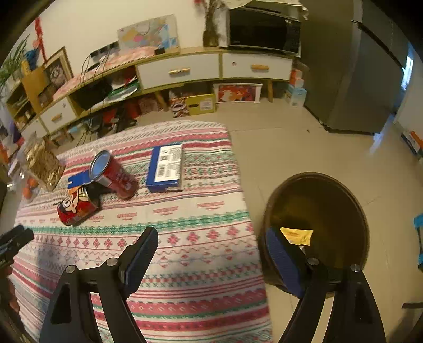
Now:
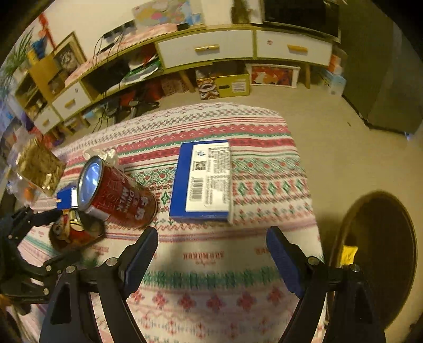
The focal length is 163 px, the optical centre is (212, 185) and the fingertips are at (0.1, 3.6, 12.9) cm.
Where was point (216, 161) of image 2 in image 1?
[173, 155]
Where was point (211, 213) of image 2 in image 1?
[168, 181]
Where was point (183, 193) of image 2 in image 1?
[153, 173]
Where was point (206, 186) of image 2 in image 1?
[167, 168]
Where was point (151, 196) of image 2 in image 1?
[134, 179]
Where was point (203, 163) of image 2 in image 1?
[166, 157]
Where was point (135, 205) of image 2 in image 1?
[125, 180]
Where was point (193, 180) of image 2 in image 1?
[159, 165]
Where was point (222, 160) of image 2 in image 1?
[177, 154]
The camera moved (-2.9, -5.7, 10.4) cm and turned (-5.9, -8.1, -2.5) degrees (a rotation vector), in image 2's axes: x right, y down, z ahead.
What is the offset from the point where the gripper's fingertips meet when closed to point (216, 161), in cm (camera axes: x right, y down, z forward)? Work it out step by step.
In image 1: (173, 155)
Lens distortion: too large to triangulate
Depth by eye ≈ 16.3 cm
Right of the camera = (x − centre x) × depth / focal length = (216 − 212) × 16.3 / 163 = 0.4 cm
Down from the camera = (y − centre y) × depth / focal length = (161 − 185) × 16.3 / 163 = -2.4 cm
Offset = (right, down, depth) − fingertips = (0.4, -2.4, 16.3) − (0.1, 3.6, 12.9) = (0.3, -6.0, 3.4) cm
Between the fingers? no
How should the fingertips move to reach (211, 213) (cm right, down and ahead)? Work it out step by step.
In image 1: (168, 181)
Lens distortion: small
With the camera's turn undone = (168, 181) rotated by (5.9, 8.1, 2.5) degrees = (192, 163)
Parallax in y = 163 − 213 = -50 px
Pixels from centre = 163 − 185 = -22 px
Depth = (focal length × move down − pixels from centre × move ahead) / parallax = (163 × (-5.7) − (-22) × 10.4) / (-50) = (-929.1 − (-228.8)) / (-50) = -700.3 / (-50) = 14.0 cm
Right of the camera = (x − centre x) × depth / focal length = (211 − 212) × 14.0 / 163 = -0.1 cm
Down from the camera = (y − centre y) × depth / focal length = (213 − 185) × 14.0 / 163 = 2.4 cm
Offset = (right, down, depth) − fingertips = (-0.1, 2.4, 14.0) − (0.1, 3.6, 12.9) = (-0.2, -1.2, 1.1) cm
Between the fingers? maybe
